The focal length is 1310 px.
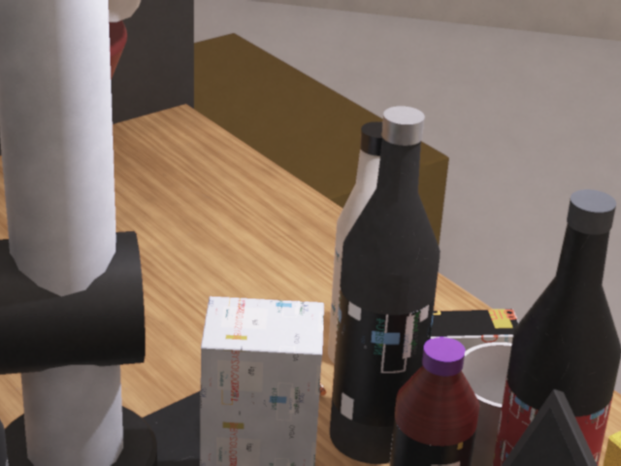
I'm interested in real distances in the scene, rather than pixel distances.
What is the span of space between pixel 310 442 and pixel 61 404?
18.6cm

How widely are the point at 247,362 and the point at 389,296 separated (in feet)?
0.411

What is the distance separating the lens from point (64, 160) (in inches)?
33.90

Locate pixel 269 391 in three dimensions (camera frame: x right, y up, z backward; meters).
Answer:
(-0.030, -0.116, -0.958)

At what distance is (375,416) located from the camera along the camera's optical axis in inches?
41.59

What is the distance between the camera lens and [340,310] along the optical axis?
3.405 ft

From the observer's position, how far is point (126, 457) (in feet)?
3.353

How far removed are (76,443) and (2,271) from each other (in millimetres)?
153

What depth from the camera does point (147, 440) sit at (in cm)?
104.1

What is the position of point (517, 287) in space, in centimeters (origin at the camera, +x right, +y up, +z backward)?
(38.6, -10.2, -244.4)

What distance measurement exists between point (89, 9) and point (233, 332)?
265 mm

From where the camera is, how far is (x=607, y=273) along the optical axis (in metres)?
2.503

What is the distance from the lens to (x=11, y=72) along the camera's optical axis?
0.834 metres

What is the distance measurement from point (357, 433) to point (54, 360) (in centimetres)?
27.1

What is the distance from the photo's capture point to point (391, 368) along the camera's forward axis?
103.2cm

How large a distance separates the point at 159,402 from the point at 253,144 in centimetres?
112.1

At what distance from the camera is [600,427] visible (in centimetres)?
92.8

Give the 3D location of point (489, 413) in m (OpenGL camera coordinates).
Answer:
(0.138, -0.139, -1.012)
